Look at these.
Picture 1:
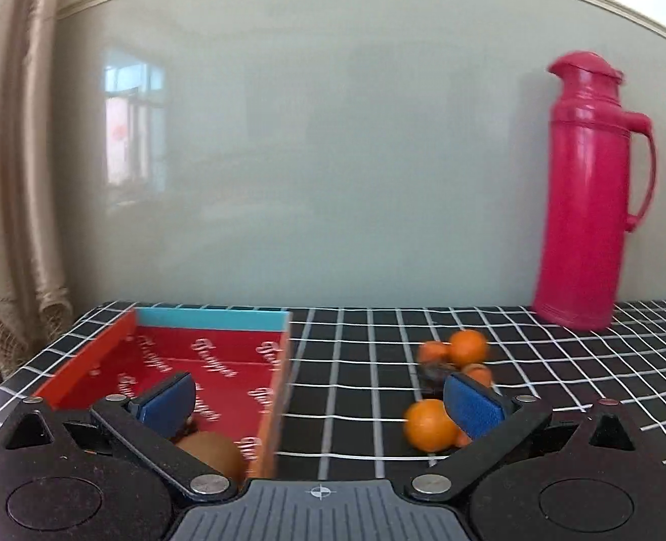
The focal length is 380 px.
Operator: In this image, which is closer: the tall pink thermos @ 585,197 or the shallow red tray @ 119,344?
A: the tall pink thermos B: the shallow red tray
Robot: B
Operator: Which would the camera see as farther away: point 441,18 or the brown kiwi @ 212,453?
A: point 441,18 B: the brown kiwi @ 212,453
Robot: A
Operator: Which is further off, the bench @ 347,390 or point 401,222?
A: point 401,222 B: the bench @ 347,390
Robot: A
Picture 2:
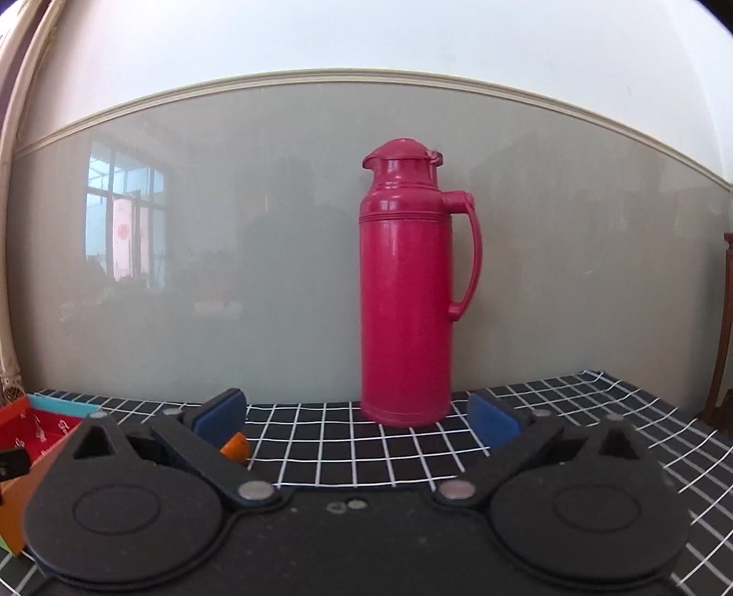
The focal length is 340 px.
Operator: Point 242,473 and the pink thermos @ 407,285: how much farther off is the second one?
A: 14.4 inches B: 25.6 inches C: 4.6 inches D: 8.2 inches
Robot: A
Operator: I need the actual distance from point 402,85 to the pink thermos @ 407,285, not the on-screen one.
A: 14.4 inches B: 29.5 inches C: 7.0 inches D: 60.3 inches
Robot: A
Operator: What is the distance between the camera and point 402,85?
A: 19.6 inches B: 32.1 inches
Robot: A
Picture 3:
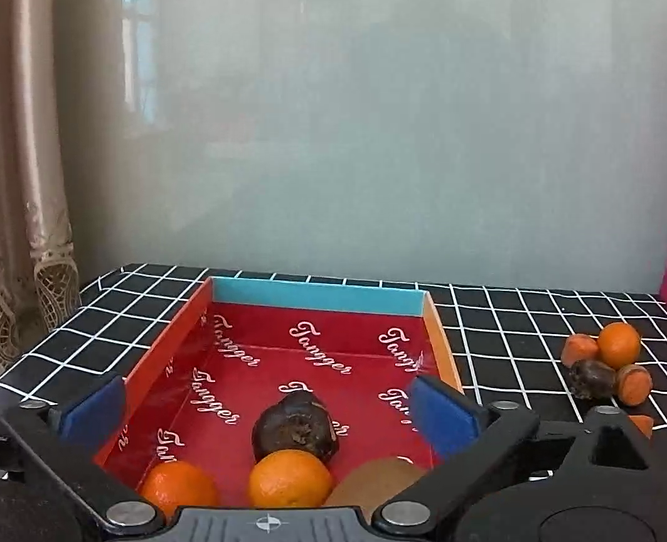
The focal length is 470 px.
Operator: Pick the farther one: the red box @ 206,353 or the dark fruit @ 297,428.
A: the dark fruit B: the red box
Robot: B
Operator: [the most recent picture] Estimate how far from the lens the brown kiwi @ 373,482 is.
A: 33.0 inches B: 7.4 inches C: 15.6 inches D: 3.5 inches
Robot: B
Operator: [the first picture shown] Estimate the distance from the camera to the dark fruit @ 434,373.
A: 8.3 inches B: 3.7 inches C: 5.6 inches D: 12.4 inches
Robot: D
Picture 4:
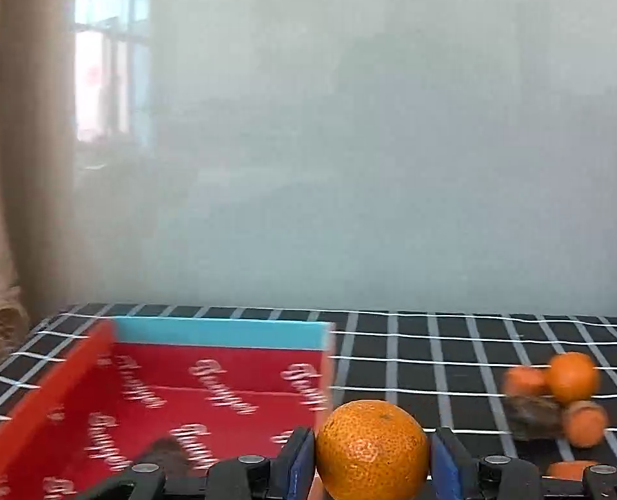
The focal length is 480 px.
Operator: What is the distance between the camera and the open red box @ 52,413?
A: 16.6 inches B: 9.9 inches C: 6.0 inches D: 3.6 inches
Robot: B
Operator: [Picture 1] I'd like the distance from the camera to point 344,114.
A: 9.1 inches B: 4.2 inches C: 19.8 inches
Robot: C
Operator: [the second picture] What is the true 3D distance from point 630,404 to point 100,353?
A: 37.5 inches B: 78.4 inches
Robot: A
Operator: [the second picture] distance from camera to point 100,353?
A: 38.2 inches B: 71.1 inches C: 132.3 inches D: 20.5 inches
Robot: D
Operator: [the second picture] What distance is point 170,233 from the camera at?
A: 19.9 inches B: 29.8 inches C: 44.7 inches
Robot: A
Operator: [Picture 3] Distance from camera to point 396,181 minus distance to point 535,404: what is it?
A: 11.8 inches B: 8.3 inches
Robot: B
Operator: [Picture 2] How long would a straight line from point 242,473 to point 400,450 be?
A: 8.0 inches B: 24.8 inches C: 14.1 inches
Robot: C
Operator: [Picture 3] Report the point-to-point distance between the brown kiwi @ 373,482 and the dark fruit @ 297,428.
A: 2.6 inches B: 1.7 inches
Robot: A
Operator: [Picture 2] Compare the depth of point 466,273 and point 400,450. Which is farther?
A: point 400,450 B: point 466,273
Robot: B
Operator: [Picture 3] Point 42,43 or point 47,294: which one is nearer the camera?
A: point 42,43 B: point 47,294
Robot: A
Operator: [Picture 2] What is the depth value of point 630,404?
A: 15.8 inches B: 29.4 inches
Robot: A
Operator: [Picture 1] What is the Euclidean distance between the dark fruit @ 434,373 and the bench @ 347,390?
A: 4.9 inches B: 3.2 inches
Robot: B
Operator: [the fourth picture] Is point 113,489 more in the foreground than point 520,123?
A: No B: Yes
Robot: B
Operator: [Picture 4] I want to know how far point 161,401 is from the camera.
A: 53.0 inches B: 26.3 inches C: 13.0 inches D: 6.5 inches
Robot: C
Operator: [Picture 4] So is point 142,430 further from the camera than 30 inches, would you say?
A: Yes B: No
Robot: B
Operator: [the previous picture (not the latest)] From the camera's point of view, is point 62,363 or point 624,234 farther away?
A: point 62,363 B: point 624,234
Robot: B
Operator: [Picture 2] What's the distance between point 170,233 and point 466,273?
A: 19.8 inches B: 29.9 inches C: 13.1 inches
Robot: A
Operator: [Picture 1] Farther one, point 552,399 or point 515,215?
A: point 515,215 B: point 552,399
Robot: A
